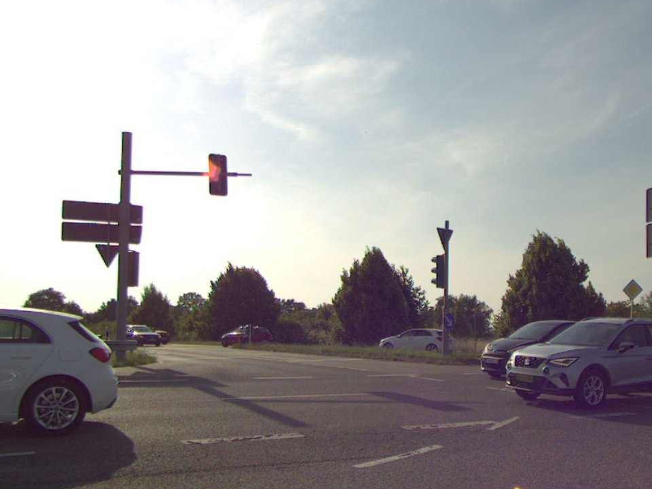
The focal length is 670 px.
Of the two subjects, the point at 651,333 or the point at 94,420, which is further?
the point at 651,333

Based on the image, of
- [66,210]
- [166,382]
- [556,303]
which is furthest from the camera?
[556,303]

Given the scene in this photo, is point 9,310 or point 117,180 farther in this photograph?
point 117,180

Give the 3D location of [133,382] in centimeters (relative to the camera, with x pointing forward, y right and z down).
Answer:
(812, -232, 161)

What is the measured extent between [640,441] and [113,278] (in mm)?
18080

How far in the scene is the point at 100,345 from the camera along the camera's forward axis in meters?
8.04

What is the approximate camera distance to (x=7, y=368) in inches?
296

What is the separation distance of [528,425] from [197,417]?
4439mm

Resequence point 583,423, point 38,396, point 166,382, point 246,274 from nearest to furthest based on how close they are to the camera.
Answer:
1. point 38,396
2. point 166,382
3. point 583,423
4. point 246,274

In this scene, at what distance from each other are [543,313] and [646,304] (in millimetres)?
21419

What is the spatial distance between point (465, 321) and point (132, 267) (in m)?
60.0

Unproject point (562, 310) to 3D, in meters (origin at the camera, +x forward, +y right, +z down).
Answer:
(40.97, 14.82, 3.92)

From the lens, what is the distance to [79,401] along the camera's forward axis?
7.83 metres

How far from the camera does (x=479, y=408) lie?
33.4 feet

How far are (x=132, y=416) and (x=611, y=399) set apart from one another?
800 cm

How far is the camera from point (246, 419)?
867 cm

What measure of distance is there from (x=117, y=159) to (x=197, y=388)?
41.3ft

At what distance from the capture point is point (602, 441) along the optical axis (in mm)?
7761

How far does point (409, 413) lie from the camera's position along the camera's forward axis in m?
9.42

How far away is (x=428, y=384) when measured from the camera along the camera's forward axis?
43.8 ft

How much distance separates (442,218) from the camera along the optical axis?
76.9 ft

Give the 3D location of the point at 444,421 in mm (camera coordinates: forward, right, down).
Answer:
(8806, 1608, 2300)

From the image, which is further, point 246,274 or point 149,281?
point 149,281
